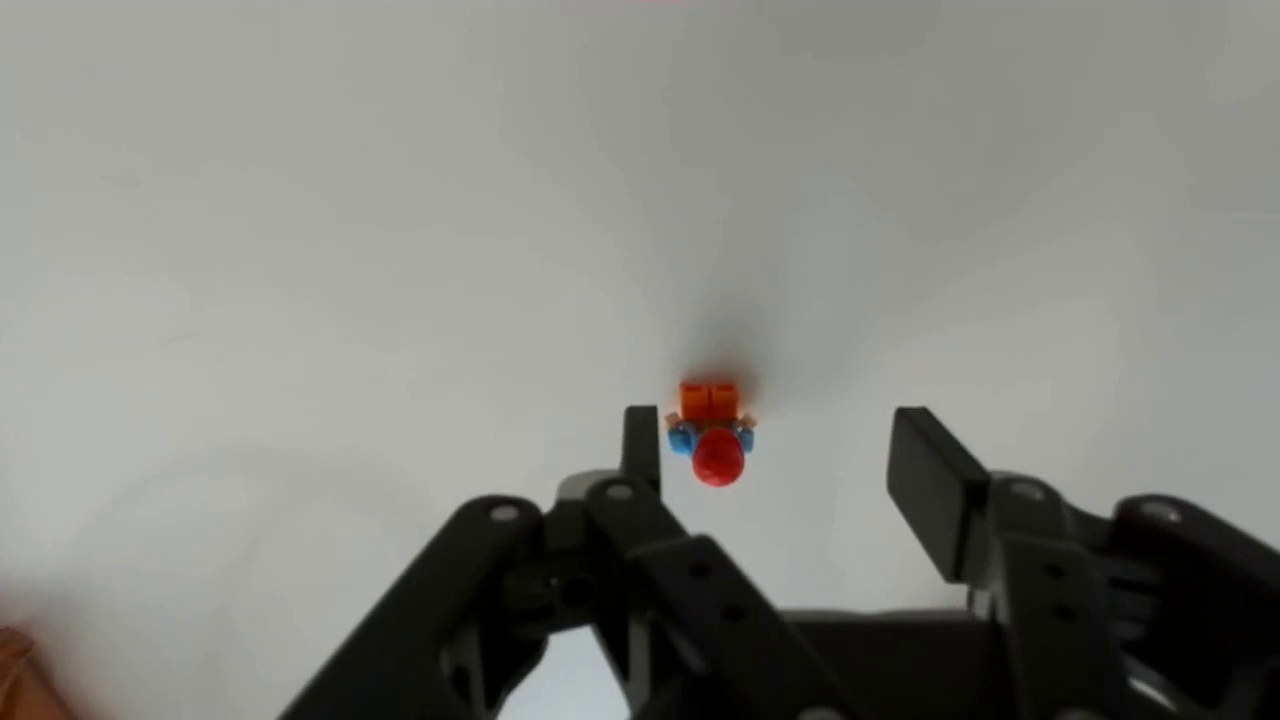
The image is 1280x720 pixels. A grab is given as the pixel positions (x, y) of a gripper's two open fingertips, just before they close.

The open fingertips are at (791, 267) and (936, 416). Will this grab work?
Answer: No

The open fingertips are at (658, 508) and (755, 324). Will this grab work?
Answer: Yes

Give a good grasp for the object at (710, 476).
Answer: [[639, 422], [782, 410]]

